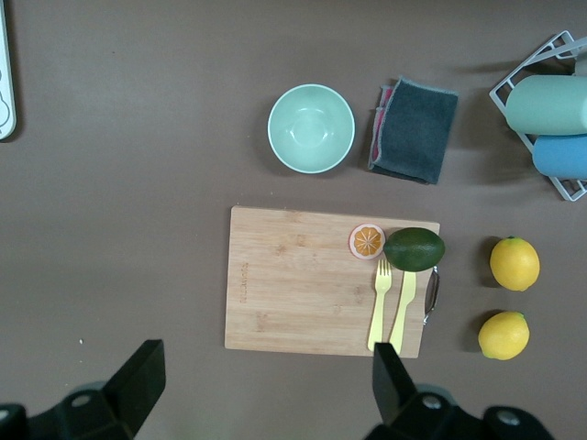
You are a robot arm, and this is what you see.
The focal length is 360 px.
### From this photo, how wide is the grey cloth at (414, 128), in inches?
4.5

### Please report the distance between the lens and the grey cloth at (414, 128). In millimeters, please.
525

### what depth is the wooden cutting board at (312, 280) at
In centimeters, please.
57.1

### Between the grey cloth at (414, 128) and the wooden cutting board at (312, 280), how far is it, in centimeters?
27.9

